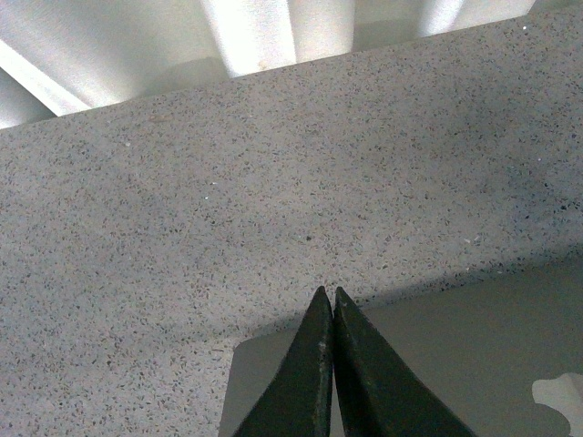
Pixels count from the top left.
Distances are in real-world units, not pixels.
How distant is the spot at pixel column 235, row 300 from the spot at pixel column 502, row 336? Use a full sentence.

Measured point to point, the spot at pixel column 502, row 336 and the spot at pixel column 235, row 300 are 174 millimeters apart.

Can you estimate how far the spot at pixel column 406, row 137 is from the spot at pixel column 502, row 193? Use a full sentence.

The distance from the spot at pixel column 502, row 193 to the spot at pixel column 406, row 137 is 82 millimeters.

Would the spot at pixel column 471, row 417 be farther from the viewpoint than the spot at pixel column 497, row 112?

No.

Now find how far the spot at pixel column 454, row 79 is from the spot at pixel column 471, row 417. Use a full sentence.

The vector from the spot at pixel column 471, row 417 to the spot at pixel column 454, row 79 has a length of 254 millimeters.

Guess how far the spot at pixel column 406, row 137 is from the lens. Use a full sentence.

In this image, the depth of the spot at pixel column 406, row 137 is roughly 289 millimeters.

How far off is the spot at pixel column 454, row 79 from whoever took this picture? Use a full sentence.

Relative to the camera, the spot at pixel column 454, row 79 sits at a depth of 302 millimeters.

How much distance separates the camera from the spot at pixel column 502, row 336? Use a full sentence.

In this image, the depth of the spot at pixel column 502, row 336 is roughly 223 millimeters.

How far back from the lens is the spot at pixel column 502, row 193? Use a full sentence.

The spot at pixel column 502, row 193 sits 266 millimeters from the camera.

